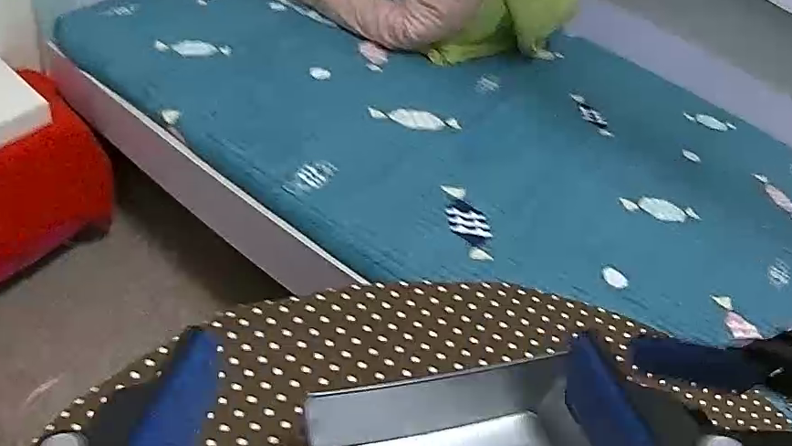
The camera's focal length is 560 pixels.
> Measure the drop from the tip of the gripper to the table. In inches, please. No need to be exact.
7 inches
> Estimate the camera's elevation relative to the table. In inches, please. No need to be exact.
11 inches
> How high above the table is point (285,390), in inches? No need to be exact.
0 inches
